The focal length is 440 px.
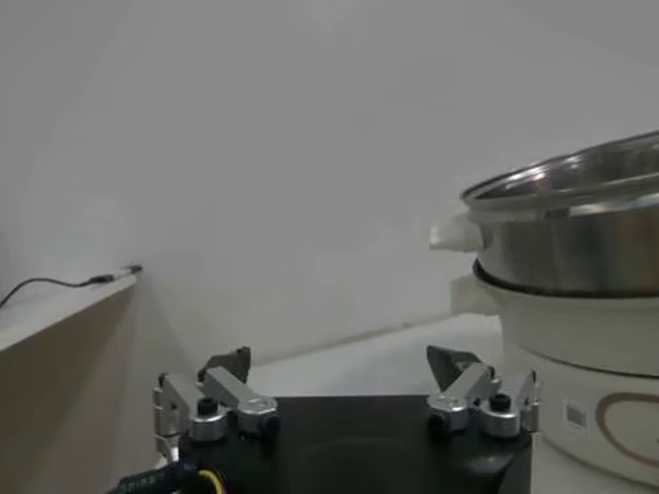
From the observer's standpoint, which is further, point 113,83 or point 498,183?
point 113,83

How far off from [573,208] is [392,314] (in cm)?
47.4

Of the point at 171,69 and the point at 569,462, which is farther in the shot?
the point at 171,69

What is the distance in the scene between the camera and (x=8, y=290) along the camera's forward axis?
0.78m

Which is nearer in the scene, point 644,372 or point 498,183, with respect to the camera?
point 644,372

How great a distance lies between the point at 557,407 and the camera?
0.34m

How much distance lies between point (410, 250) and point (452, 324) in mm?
132

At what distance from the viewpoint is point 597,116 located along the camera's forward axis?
662 mm

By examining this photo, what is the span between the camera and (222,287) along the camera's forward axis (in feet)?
2.45

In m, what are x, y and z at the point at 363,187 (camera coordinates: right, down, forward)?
(0.052, -0.094, 0.702)

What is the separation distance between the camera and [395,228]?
2.325 ft

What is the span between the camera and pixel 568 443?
338 mm

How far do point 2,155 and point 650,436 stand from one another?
94.0 cm

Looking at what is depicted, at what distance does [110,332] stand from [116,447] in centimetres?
22.8

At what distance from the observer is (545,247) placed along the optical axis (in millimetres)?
306

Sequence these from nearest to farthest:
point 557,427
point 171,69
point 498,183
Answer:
point 557,427 < point 498,183 < point 171,69

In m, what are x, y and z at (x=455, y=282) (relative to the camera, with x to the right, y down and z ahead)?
(0.122, 0.034, 0.430)

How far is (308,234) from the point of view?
72.0cm

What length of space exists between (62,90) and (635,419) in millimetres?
854

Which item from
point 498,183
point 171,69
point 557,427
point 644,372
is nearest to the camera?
point 644,372

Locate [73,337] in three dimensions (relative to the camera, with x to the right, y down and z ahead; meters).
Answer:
(-0.467, 0.164, 0.782)

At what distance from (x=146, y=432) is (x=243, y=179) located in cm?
50.3

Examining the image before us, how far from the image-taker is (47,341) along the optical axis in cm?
78.7
